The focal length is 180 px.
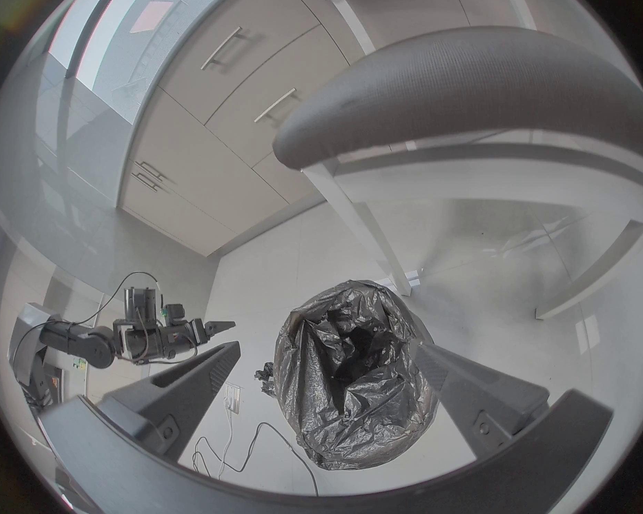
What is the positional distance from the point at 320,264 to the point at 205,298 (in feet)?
2.903

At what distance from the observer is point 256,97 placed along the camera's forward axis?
0.382m

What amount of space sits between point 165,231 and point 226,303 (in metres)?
0.587

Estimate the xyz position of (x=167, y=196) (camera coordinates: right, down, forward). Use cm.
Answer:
(-73.2, -28.3, 65.7)

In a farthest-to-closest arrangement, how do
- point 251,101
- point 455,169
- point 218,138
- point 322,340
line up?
point 218,138, point 251,101, point 322,340, point 455,169

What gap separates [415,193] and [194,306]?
1252 mm

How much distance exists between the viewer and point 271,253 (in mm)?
860

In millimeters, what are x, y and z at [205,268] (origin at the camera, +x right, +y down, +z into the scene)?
(-790, 83, 1092)

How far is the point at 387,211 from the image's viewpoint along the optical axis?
1.902ft

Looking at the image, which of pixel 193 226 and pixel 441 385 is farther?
pixel 193 226

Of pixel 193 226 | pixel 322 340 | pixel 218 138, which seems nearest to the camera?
pixel 322 340

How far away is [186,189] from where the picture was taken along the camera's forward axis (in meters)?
0.642

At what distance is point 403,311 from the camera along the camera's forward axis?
0.637 ft

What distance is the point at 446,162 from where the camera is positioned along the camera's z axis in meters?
0.097

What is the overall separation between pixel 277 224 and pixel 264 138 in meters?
0.493

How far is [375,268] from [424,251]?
14.7 cm

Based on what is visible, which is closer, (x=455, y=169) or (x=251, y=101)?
(x=455, y=169)

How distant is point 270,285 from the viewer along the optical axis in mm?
755

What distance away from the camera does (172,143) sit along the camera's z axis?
0.455m

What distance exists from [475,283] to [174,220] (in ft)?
4.190

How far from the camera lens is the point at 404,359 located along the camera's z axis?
16.8cm

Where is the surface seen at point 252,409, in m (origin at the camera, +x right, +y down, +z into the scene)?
(-0.251, 0.560, 0.507)

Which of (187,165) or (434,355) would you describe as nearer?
(434,355)
